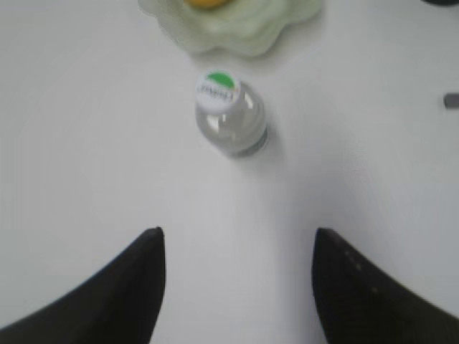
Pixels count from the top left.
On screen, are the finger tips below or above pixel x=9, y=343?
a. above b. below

a.

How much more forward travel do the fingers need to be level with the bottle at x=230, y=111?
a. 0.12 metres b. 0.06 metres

a.

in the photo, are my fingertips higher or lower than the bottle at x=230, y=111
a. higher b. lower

b.

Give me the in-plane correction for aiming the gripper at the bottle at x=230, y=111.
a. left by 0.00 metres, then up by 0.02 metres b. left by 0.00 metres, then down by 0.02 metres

a.

